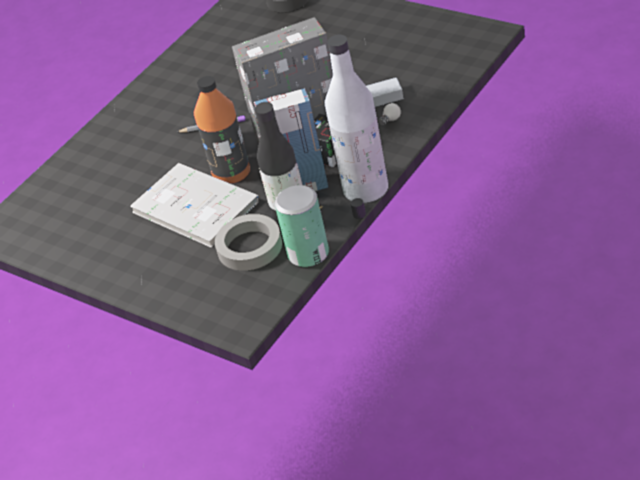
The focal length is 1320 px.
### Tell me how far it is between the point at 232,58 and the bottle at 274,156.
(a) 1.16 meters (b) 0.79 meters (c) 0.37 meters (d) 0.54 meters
d

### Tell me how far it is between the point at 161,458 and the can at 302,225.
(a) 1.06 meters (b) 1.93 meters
a

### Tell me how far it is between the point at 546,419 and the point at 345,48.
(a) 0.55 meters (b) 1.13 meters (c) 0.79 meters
b

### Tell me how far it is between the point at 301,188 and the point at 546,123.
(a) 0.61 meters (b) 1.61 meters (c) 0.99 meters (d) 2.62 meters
b

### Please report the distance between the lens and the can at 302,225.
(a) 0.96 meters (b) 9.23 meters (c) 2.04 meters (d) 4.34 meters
c

